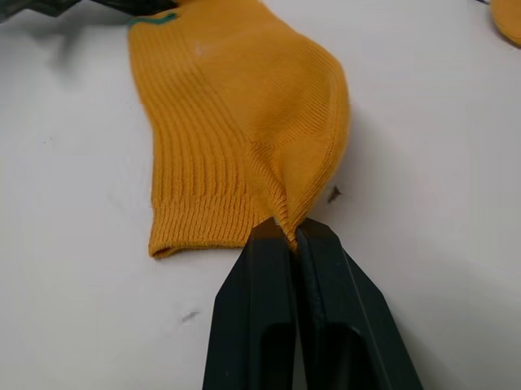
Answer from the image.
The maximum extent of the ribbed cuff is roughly 4.0 centimeters.
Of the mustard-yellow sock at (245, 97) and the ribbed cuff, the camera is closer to the ribbed cuff.
